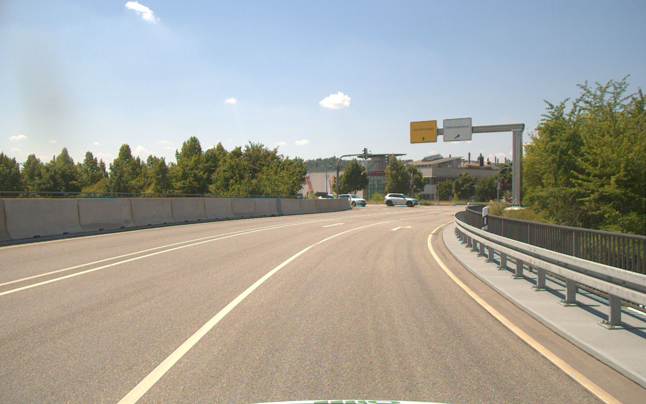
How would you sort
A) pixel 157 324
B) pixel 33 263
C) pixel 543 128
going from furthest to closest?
pixel 543 128 → pixel 33 263 → pixel 157 324

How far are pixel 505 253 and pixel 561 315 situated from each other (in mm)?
4584

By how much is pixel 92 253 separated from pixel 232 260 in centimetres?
382

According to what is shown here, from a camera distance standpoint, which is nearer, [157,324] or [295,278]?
[157,324]

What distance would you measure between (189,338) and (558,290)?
609cm

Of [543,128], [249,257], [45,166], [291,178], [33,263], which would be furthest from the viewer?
[45,166]

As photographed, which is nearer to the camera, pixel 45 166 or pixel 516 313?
pixel 516 313

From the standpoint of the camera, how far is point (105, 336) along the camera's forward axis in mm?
5933

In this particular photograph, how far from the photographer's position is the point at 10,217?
606 inches

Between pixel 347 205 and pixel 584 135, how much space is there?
25.4 m

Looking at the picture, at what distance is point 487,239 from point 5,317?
10.3 m

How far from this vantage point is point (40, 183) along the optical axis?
2907 inches

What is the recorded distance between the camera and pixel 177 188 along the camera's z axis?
66.0 metres

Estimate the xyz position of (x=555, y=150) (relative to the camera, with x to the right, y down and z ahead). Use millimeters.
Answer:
(15774, -3170, 37668)

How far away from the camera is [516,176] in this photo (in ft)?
159

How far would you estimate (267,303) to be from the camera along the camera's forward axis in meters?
8.10

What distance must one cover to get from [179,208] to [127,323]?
66.8 ft

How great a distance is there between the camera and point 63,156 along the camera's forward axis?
3096 inches

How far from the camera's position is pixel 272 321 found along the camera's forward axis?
22.7 ft

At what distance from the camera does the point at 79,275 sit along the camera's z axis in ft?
33.4

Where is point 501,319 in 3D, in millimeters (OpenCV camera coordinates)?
(2322, 1541, 7265)

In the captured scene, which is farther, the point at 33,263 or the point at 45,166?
the point at 45,166

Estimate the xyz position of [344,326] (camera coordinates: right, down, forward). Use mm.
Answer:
(205, 1524, 6835)
